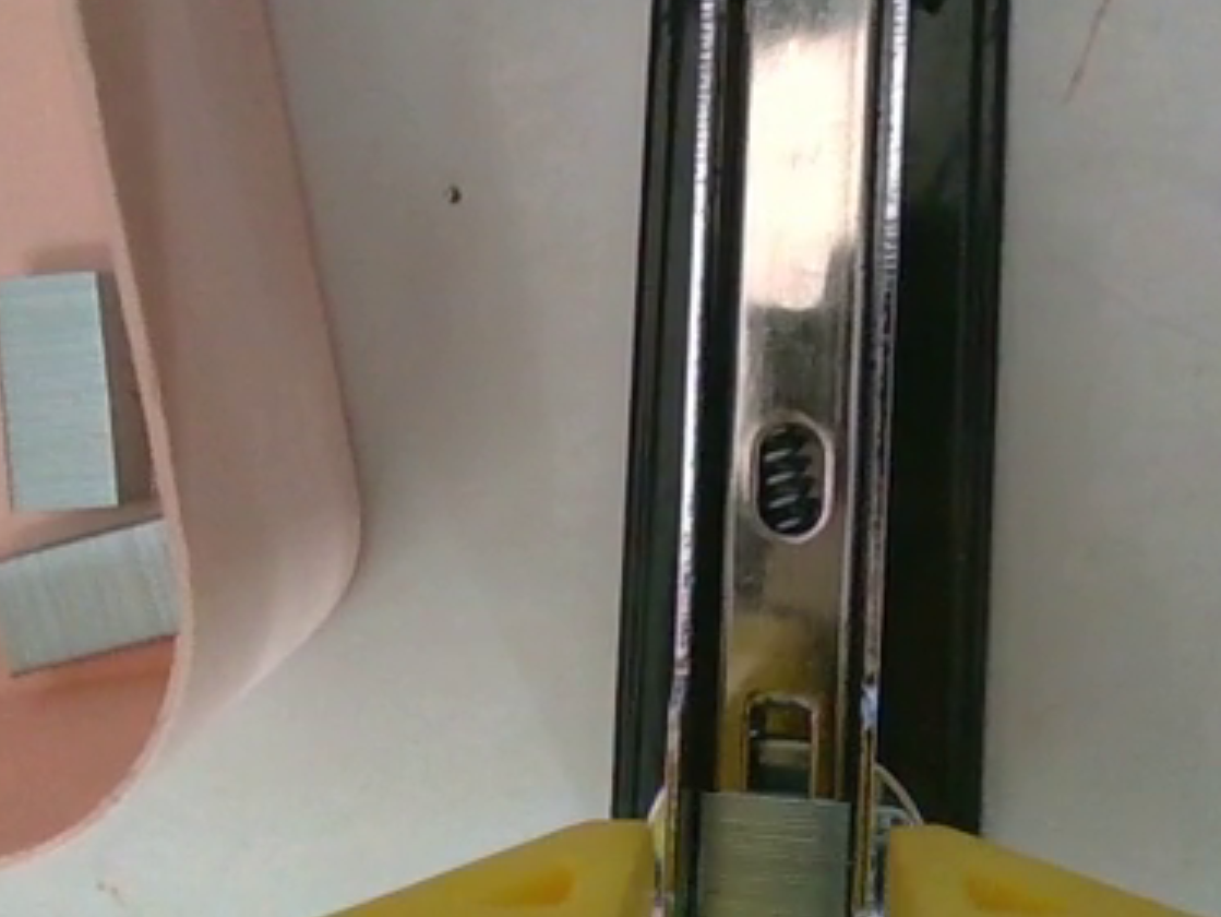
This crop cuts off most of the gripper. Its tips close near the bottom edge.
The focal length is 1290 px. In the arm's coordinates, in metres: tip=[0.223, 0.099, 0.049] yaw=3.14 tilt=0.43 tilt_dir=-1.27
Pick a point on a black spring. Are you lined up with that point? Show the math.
Black spring: pixel (793, 476)
Where the gripper would land: (771, 885)
Error right in the image ~ 0.001 m
Error up in the image ~ 0.030 m
Image right, in the arm's axes = (cos(yaw), sin(yaw)) = (cos(3.14), sin(3.14)) = (-1.000, 0.002)
Image up, in the arm's axes = (-sin(yaw), cos(yaw)) = (-0.002, -1.000)
Move = error right * image right + error up * image up = 0.001 * (-1.000, 0.002) + 0.030 * (-0.002, -1.000) = (-0.001, -0.030) m
New position = tip + move = (0.223, 0.099) + (-0.001, -0.030) = (0.222, 0.069) m
Distance to move = sqrt((-0.001)**2 + (-0.030)**2) = 0.030 m
Lined up (within 0.02 m)? 0.030 >= 0.02, so no
